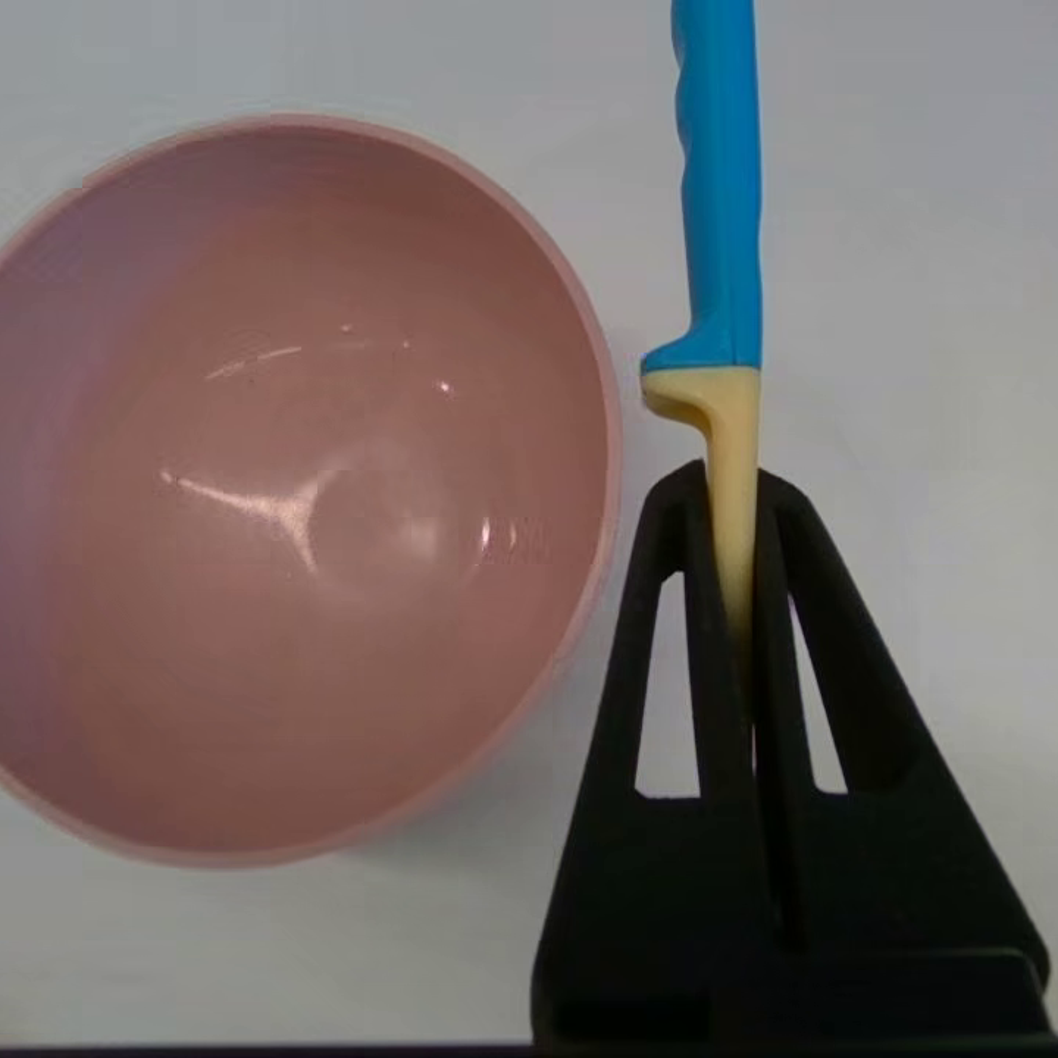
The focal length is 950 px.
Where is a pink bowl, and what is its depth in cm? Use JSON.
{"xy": [249, 485], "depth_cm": 24.5}
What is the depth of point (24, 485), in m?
0.209
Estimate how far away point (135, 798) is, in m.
0.189
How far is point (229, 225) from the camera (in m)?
0.216
